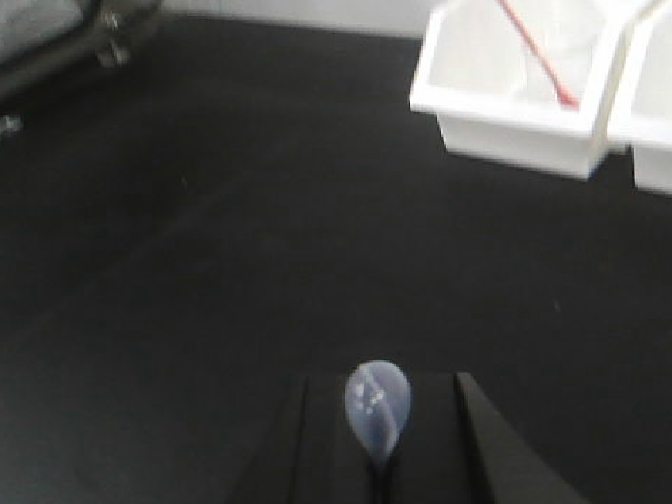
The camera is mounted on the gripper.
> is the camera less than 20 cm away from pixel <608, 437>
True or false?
false
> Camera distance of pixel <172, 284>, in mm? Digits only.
516
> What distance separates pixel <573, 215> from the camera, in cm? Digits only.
47.8
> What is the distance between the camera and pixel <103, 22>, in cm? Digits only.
90.5
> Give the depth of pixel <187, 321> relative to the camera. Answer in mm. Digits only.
478
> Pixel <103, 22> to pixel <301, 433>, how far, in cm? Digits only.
91.2
